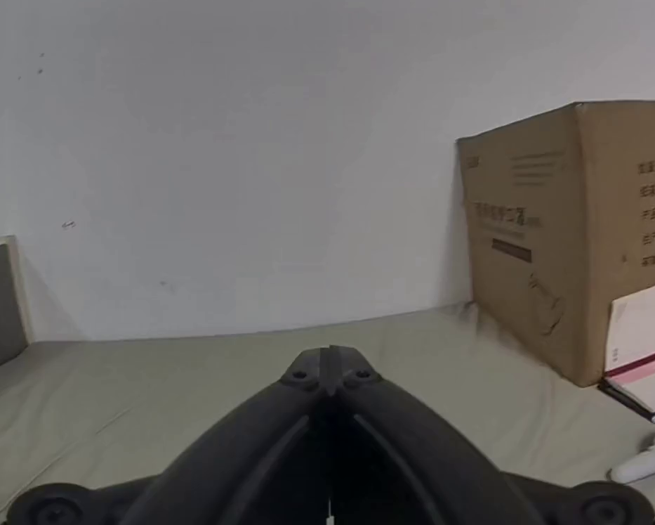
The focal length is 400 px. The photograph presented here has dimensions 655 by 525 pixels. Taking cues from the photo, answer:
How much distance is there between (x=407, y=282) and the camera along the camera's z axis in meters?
1.189

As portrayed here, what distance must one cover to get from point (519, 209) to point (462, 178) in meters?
0.365

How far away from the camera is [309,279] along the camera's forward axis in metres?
1.178

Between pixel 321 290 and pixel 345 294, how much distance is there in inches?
2.90

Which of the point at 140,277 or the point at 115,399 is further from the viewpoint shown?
the point at 140,277

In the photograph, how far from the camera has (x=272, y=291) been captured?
3.874 feet

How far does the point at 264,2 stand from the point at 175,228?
744 mm

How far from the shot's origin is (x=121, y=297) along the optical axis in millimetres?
1176

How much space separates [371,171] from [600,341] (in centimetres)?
76.2

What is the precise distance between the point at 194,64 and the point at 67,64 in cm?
48.0

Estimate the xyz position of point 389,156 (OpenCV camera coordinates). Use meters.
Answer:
(0.181, -0.306, 1.120)

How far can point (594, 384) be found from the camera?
60.9cm

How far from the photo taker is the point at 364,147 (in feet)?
3.652

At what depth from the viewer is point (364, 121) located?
109.9cm

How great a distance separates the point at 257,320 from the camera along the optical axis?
1.195 meters

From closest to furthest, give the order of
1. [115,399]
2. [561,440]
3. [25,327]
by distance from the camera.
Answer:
[561,440] → [115,399] → [25,327]

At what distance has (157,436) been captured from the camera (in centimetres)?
64.8

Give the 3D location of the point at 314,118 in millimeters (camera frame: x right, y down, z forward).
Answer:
(-39, -413, 1093)

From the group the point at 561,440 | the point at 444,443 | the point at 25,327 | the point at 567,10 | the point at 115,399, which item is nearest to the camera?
the point at 444,443

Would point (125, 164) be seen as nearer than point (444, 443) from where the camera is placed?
No

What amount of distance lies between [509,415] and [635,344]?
0.912 feet

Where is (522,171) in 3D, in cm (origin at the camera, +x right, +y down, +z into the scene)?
(40.9, -17.7, 75.2)

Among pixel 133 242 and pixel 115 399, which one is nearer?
pixel 115 399
